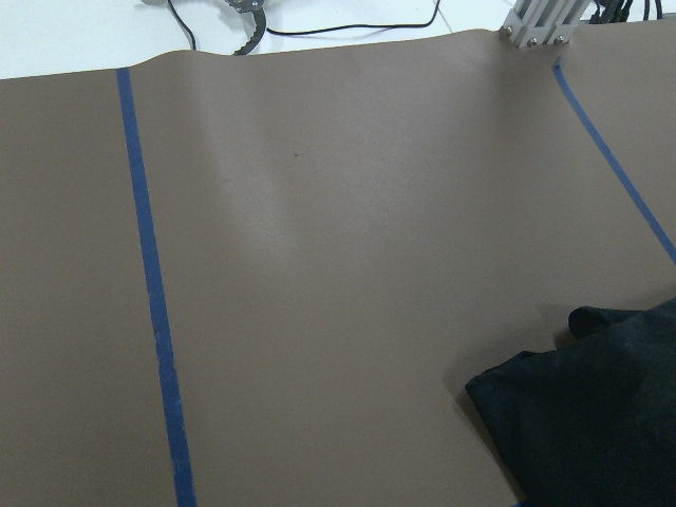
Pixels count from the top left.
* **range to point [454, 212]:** 390 millimetres
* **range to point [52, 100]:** 386 millimetres
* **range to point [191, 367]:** 307 millimetres
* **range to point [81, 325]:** 309 millimetres
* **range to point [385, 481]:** 292 millimetres
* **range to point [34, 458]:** 272 millimetres
